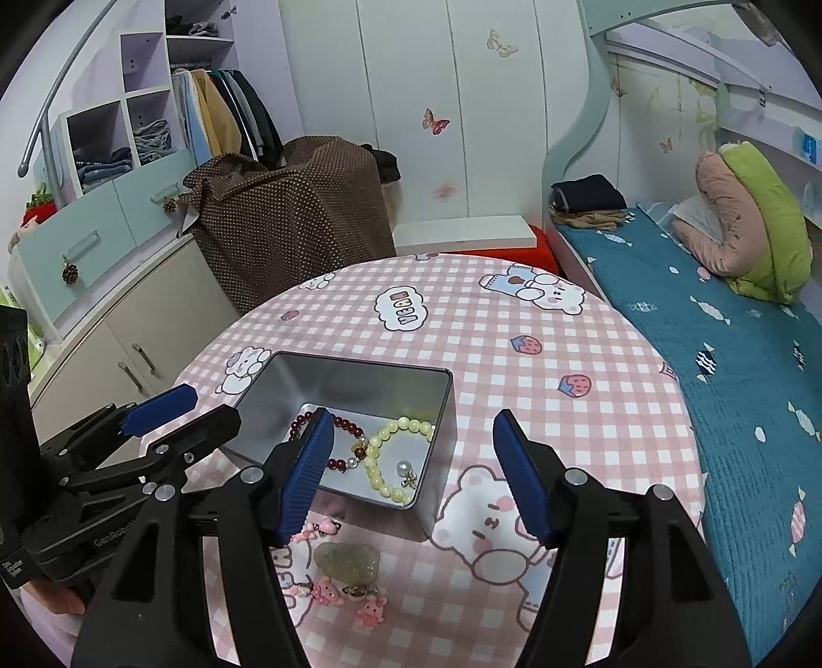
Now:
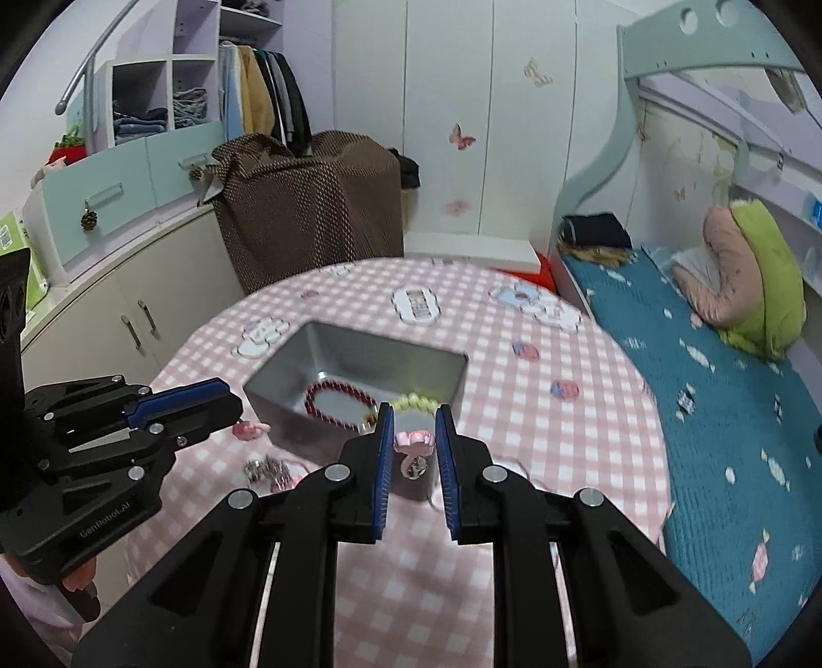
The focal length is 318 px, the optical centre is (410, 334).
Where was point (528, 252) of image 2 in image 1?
[522, 226]
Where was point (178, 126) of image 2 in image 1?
[144, 162]
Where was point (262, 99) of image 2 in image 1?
[225, 119]
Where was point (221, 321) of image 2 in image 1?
[205, 359]
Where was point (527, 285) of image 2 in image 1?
[522, 268]
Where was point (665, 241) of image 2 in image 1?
[660, 195]
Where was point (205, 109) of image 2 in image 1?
[169, 139]
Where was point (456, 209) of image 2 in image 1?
[442, 194]
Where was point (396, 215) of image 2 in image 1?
[380, 211]
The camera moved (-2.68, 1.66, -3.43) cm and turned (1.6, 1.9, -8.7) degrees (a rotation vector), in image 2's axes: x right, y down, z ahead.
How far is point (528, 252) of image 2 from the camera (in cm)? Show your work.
In image 1: (522, 226)
Lens distortion: too large to triangulate
Depth by eye: about 135.6 cm
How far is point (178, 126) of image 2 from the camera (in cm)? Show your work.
In image 1: (144, 162)
Lens distortion: too large to triangulate
Depth by eye: about 65.8 cm
